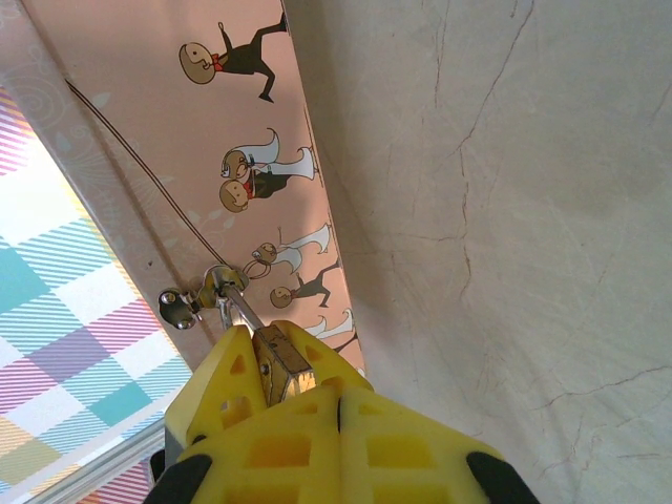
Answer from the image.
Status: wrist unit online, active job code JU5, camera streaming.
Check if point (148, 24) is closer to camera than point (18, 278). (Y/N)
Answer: Y
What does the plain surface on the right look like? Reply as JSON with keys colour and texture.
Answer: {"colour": "pale grey", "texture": "cracked or creased"}
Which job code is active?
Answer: JU5
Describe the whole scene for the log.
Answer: A yellow gripper reaches in from the bottom and holds a small brass-coloured padlock by a metal latch on a pink box printed with cartoon figures in suits and white dresses. A colourful checked pattern is on the left, and a pale, cracked or creased grey surface fills the right.
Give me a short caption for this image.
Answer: Yellow gripper holding a padlock at a pink box
